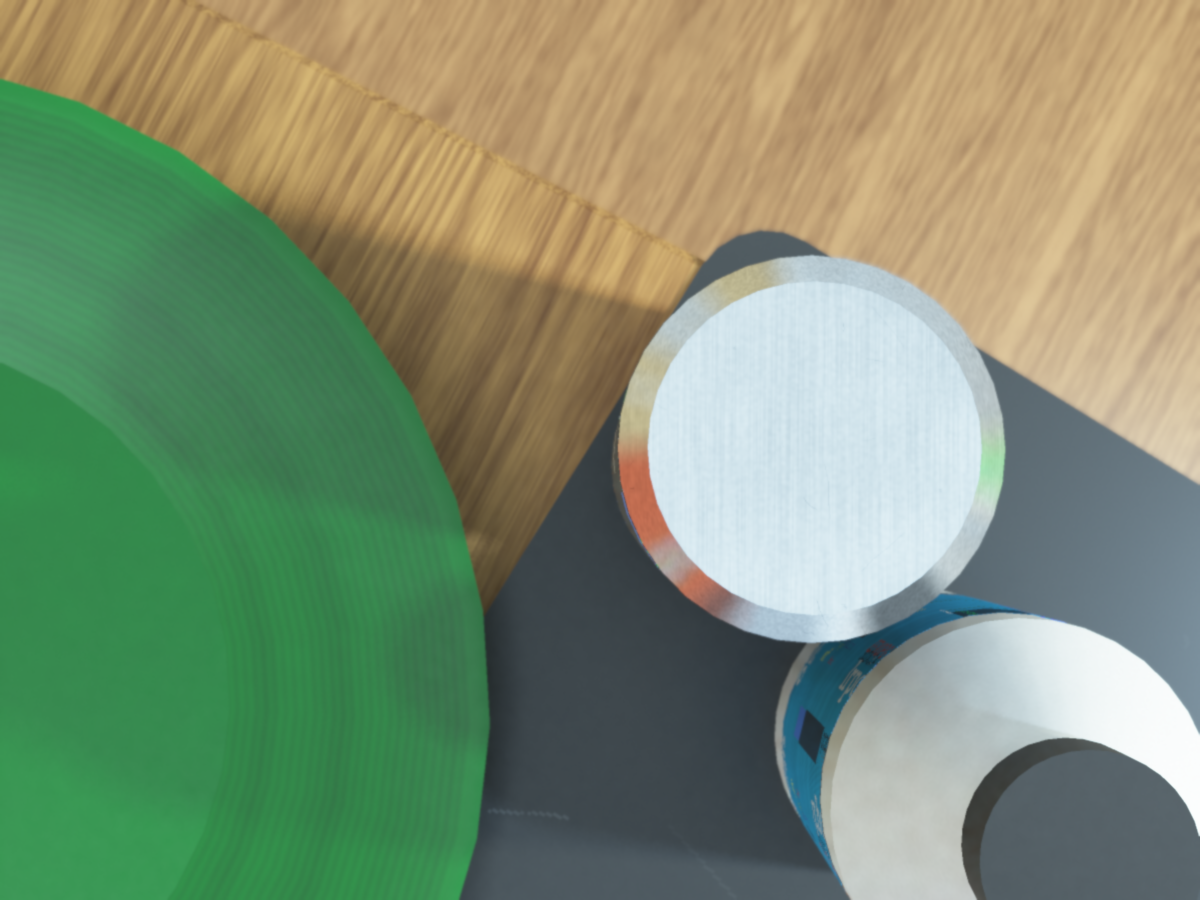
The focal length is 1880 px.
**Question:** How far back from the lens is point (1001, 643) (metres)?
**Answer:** 0.289

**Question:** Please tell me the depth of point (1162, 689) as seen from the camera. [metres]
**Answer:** 0.291

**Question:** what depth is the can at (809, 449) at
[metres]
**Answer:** 0.253

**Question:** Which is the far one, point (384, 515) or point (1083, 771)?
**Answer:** point (384, 515)

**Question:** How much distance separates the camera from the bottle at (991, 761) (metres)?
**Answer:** 0.269

